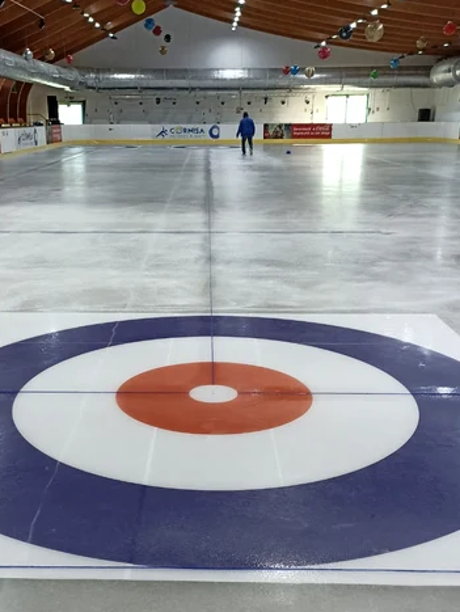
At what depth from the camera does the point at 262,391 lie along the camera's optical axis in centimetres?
473

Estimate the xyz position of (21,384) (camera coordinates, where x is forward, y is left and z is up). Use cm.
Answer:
(482, 135, -51)

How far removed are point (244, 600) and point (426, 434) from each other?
187 centimetres

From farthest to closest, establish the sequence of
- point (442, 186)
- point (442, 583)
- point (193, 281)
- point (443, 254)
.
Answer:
1. point (442, 186)
2. point (443, 254)
3. point (193, 281)
4. point (442, 583)

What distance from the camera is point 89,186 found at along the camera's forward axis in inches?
748

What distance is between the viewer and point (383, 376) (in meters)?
5.06

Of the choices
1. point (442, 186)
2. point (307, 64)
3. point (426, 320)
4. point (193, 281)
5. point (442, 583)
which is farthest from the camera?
point (307, 64)

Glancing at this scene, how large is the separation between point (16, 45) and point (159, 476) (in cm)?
4054

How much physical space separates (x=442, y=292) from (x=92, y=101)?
1860 inches

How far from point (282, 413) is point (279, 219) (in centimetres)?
877

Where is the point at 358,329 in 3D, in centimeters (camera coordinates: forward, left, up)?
(616, -104, -20)

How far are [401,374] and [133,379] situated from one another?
1805mm

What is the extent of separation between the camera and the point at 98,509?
322 centimetres

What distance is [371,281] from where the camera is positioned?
8.12 meters

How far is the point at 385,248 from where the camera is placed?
10.1 meters

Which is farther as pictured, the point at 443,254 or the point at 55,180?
the point at 55,180

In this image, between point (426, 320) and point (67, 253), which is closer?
point (426, 320)

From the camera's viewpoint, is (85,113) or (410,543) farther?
(85,113)

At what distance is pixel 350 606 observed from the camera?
2574mm

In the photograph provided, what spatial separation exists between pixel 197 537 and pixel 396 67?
153ft

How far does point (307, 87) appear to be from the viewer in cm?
4779

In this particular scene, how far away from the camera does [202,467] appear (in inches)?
144

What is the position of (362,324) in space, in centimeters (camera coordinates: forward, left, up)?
(634, -110, -16)
